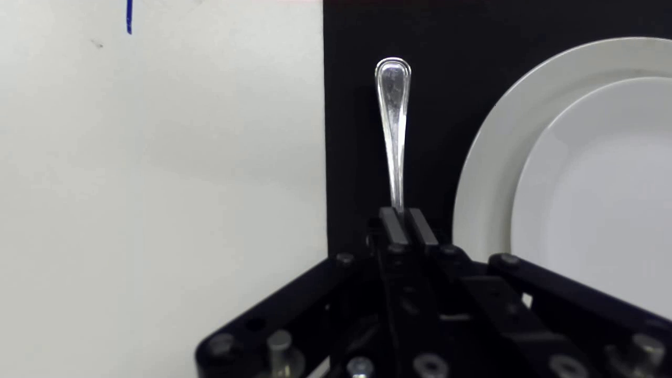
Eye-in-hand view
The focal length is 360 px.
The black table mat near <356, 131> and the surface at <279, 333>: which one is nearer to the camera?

The surface at <279, 333>.

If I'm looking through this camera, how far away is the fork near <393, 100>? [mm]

186 millimeters.

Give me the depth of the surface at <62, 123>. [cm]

17.8 centimeters.

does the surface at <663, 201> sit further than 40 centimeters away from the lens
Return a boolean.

False

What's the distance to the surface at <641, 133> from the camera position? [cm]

19.7 centimeters.

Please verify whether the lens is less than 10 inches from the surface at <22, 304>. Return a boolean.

True

